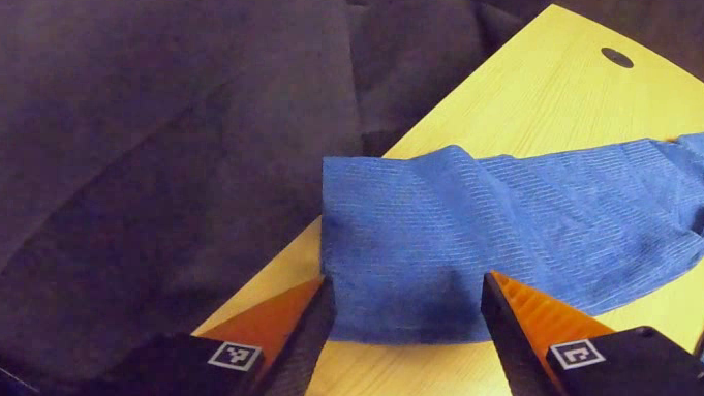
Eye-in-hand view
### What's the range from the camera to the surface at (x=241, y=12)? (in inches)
approx. 13.9 inches

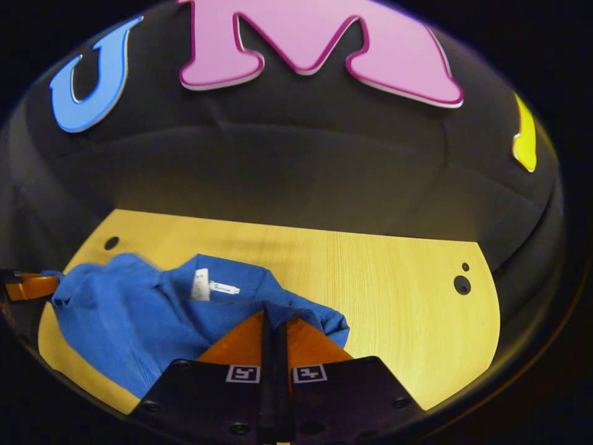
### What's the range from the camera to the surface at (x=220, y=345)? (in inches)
approx. 3.1 inches

